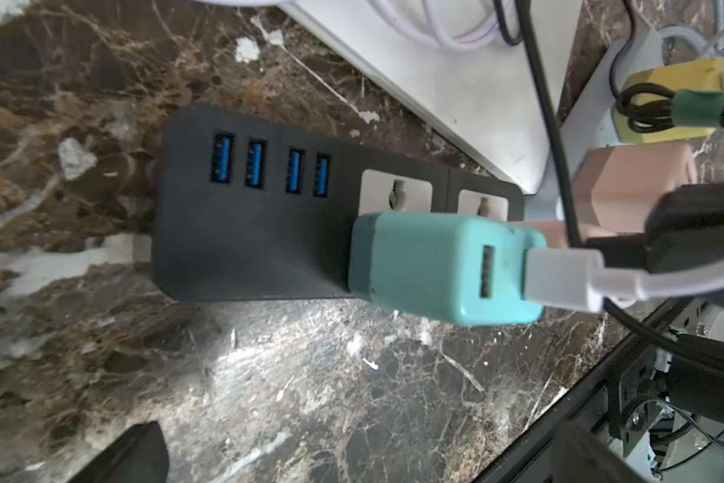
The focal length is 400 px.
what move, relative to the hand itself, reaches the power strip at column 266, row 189 Left 0.025 metres, up 0.045 metres, forward 0.041 metres
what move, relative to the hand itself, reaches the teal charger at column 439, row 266 Right 0.021 metres, up 0.035 metres, forward 0.020 metres
